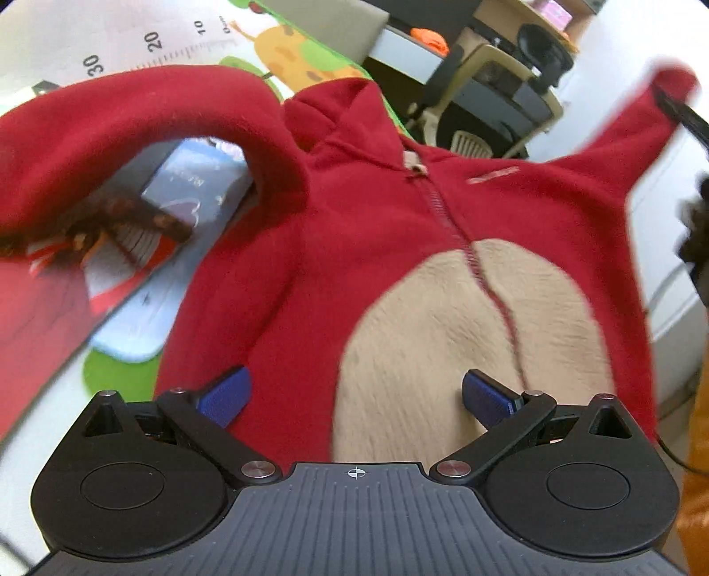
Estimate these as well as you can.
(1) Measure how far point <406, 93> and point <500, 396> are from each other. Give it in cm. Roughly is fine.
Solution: 152 centimetres
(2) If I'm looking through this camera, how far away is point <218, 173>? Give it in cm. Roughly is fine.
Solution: 25 centimetres
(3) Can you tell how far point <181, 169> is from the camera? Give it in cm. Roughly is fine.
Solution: 23 centimetres
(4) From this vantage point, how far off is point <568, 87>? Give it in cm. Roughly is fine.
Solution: 119 centimetres
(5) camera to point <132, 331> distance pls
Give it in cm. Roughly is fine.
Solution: 14 centimetres
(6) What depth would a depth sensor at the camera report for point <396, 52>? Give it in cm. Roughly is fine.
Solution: 115 centimetres
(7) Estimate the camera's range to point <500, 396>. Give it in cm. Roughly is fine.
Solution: 10 centimetres
